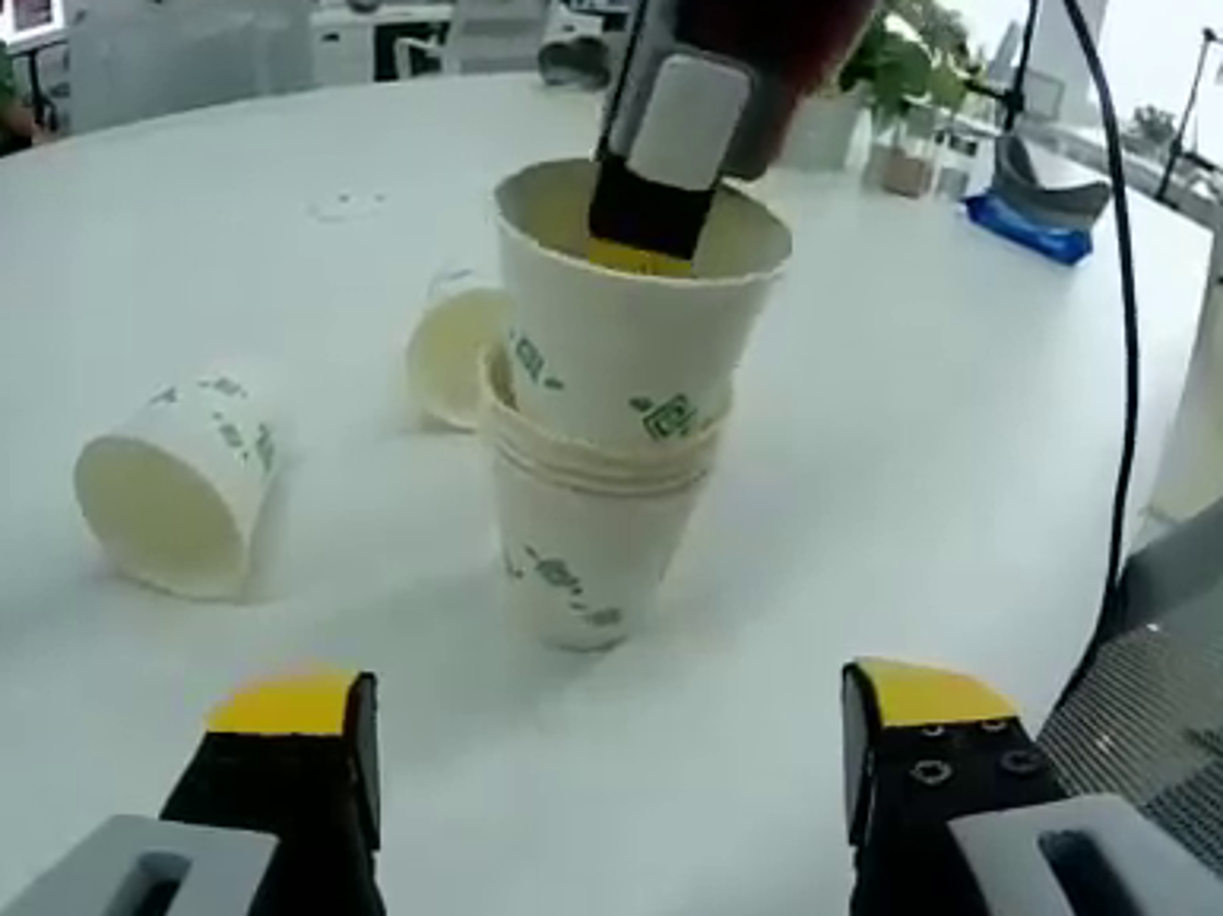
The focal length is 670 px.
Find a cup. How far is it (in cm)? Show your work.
Position in the image: (622, 356)
Opposite edges: (503, 284), (748, 333)
Apparent span = √((748 − 503)² + (333 − 284)²) = 250 px
True span ≈ 5.6 cm
Depth = focal length × true span / apparent span = 670 × 5.6 / 250 = 15.0 cm
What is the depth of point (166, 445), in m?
0.184
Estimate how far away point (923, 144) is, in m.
0.777
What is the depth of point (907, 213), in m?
0.716
